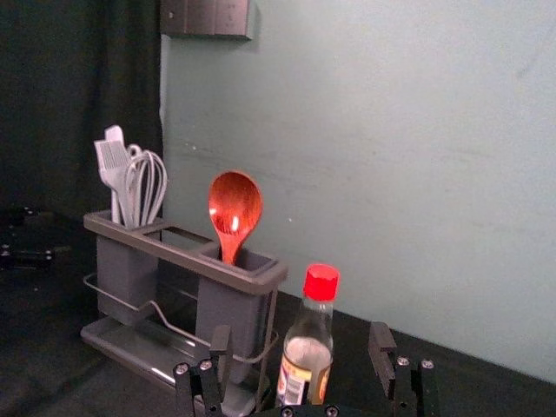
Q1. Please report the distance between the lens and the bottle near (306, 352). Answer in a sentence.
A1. Its depth is about 30.9 centimeters.

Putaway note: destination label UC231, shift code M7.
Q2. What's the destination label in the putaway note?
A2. Label UC231

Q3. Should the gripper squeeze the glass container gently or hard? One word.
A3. Gently

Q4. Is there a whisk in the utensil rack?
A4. Yes, a whisk is standing in the rack's left holder.

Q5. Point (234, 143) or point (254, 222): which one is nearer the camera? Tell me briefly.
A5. Looks like point (254, 222).

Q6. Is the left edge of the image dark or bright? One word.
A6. Dark

